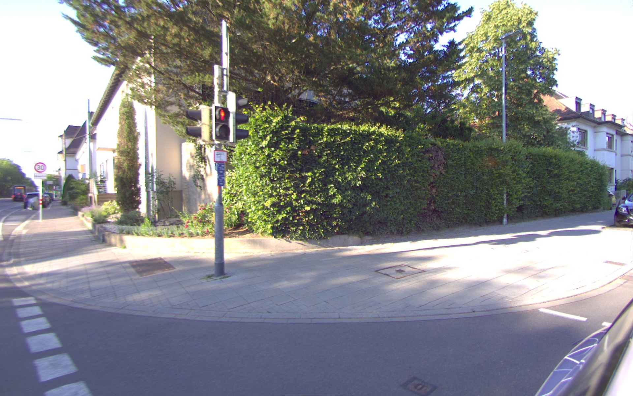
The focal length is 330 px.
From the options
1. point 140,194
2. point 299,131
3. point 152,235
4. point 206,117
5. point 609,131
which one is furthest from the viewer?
point 609,131

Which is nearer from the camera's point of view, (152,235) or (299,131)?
(299,131)

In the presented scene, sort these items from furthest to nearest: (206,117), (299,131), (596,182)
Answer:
(596,182)
(299,131)
(206,117)

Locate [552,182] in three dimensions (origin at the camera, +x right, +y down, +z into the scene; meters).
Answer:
(10.50, -0.50, 14.34)

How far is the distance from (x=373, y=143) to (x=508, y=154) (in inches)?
273

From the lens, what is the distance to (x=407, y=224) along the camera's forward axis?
30.4ft

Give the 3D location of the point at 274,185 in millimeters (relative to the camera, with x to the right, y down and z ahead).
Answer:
(-876, -198, 7490)

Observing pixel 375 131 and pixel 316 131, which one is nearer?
pixel 316 131

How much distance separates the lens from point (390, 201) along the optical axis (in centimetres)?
862

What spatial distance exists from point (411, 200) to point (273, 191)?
13.5 feet

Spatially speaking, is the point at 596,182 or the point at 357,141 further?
the point at 596,182

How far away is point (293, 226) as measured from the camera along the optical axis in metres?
7.71

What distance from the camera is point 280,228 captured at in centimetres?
772

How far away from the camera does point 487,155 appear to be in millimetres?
11428

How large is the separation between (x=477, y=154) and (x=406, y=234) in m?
4.06

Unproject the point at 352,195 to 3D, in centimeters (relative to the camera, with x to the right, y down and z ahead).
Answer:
(99, 4, 810)

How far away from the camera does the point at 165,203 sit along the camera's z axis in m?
12.6

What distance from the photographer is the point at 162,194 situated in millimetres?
11849

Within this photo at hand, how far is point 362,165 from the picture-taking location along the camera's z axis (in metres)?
7.96

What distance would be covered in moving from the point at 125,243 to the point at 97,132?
25569 millimetres

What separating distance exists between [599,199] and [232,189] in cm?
2131

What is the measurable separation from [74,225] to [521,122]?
2365 cm

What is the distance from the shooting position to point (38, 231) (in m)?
12.7
